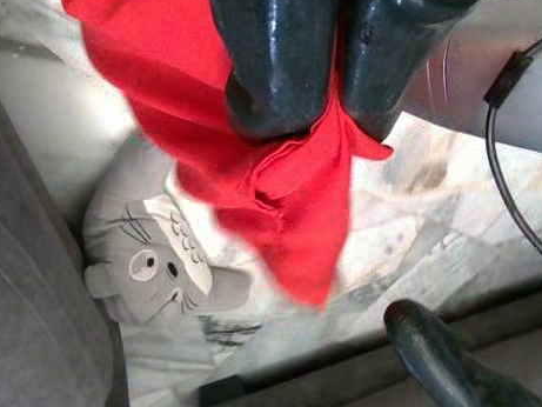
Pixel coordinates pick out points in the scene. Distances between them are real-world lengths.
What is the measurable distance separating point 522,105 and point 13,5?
71.3cm

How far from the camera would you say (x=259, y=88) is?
0.067m

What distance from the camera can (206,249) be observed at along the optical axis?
109.8cm

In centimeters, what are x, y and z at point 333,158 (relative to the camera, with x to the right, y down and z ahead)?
(1.1, -0.8, 8.2)

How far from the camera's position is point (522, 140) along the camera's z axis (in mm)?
266

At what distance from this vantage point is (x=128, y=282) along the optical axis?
0.878 m

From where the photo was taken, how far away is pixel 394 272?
1393mm

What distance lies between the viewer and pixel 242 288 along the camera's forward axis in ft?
3.814

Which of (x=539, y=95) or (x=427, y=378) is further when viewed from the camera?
(x=539, y=95)

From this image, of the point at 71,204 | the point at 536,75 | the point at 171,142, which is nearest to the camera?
the point at 171,142

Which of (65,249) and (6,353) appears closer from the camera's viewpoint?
(6,353)

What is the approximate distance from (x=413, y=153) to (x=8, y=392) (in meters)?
0.902

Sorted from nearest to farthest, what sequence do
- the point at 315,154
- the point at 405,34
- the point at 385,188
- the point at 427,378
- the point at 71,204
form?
the point at 405,34 → the point at 315,154 → the point at 427,378 → the point at 71,204 → the point at 385,188

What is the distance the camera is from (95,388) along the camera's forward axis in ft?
2.246

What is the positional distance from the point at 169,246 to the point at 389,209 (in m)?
0.578

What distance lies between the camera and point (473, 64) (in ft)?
0.868

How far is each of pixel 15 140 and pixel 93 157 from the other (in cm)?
21.6

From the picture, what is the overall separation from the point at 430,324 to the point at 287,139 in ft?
0.419

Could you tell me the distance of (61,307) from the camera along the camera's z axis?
0.614 metres

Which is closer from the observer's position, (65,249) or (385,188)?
(65,249)

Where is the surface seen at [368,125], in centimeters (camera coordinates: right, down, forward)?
(1.6, -1.3, 7.6)

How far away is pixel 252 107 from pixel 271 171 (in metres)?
0.015

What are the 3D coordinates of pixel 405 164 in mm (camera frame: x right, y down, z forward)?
(328, -96, 1117)
